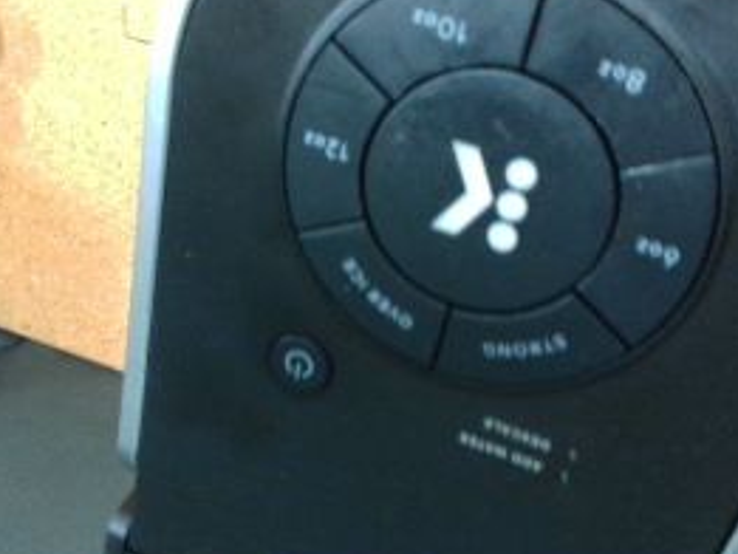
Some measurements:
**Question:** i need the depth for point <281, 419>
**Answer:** Point <281, 419> sits about 16.4 centimetres away.

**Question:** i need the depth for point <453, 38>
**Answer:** Point <453, 38> sits about 12.3 centimetres away.

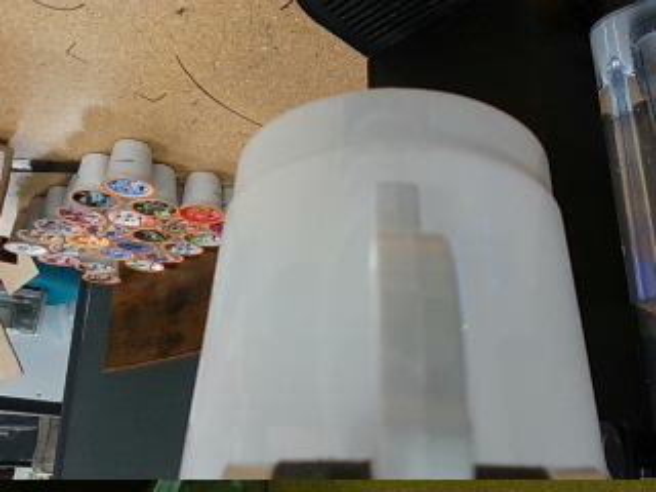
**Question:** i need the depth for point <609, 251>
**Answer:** Point <609, 251> sits about 34.9 centimetres away.

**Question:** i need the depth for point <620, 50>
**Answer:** Point <620, 50> sits about 39.1 centimetres away.

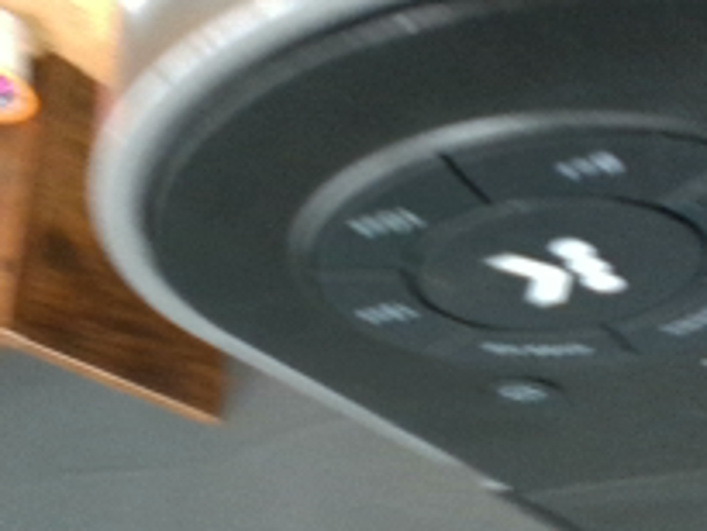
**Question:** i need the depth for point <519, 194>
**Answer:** Point <519, 194> sits about 12.3 centimetres away.

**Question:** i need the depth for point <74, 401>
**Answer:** Point <74, 401> sits about 68.7 centimetres away.

